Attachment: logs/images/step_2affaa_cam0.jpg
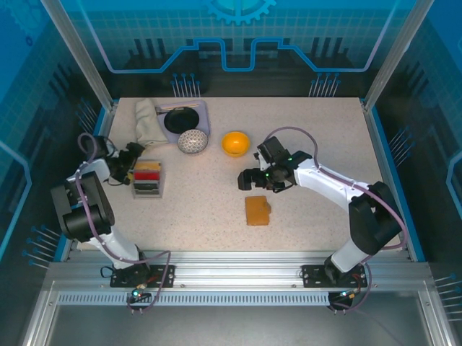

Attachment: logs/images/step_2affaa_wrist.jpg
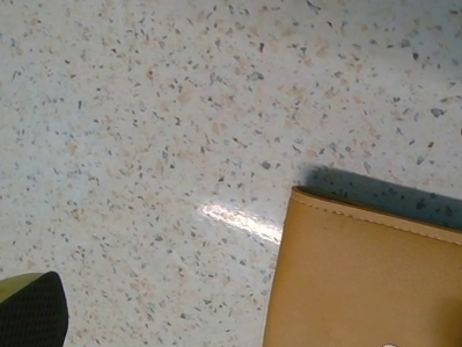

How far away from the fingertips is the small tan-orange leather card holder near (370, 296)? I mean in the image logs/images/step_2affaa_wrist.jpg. 0.083m
